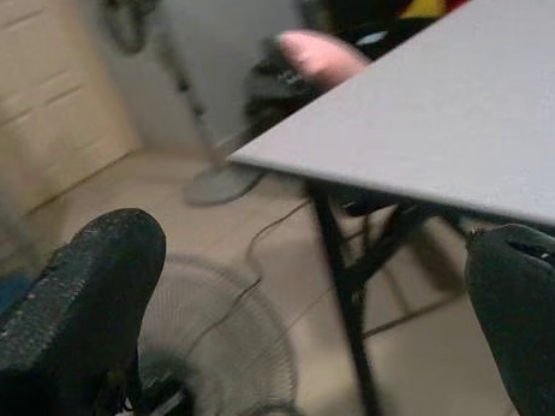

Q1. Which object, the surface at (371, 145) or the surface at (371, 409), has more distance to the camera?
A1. The surface at (371, 409).

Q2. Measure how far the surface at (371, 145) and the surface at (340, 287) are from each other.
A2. About 24.2 cm.

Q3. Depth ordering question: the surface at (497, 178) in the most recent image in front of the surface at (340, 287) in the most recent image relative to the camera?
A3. Yes.

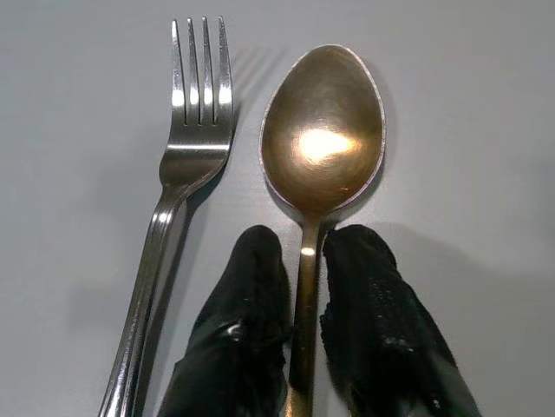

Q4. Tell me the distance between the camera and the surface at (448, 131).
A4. About 11.7 cm.

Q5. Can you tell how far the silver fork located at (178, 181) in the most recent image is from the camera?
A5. About 11.6 cm.

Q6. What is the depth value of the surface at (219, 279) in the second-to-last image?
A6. About 80.5 cm.

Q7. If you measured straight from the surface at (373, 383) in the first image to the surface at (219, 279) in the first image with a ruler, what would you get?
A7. About 28.8 cm.

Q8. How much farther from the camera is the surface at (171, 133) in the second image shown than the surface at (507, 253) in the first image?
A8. 4.2 cm.

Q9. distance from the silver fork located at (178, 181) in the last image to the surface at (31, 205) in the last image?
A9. About 6.1 cm.

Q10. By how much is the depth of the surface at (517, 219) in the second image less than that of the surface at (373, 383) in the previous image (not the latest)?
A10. 64.0 cm.

